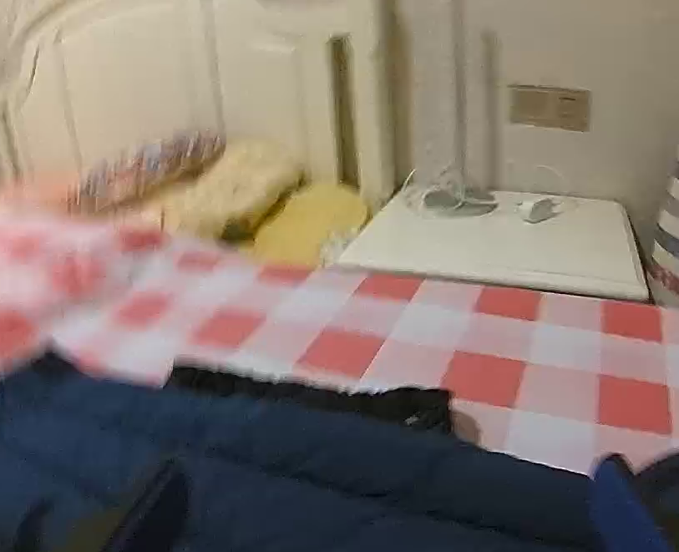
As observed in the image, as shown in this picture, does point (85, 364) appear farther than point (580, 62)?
No

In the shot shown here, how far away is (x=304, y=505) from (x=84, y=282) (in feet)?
1.410

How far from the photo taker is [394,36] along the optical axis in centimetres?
105.4

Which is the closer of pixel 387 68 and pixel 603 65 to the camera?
pixel 603 65

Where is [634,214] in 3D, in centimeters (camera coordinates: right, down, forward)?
(65.1, -15.1, 101.5)

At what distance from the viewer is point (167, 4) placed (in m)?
1.172

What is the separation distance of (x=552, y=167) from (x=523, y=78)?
20.8 cm

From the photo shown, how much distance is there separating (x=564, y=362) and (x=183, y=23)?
1.235 meters

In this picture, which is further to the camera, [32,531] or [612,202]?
[612,202]

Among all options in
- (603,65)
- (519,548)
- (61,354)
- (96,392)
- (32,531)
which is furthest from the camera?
(603,65)

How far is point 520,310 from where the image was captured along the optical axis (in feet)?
1.431

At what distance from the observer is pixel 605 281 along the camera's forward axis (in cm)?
74.4

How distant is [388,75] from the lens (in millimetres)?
1084

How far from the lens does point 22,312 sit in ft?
1.575

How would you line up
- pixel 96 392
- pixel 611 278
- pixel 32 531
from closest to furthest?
pixel 32 531, pixel 96 392, pixel 611 278

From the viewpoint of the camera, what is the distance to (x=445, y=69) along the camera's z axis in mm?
1051

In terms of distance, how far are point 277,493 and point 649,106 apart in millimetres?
1064

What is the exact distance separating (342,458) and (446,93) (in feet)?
3.283

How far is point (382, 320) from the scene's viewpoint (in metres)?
0.445

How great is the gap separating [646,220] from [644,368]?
0.824 meters

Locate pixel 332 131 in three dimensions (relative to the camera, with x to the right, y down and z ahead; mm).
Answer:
(-19, -337, 1176)

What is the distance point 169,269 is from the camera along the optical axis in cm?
58.0

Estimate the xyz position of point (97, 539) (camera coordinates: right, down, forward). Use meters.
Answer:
(-0.045, 0.046, 0.077)
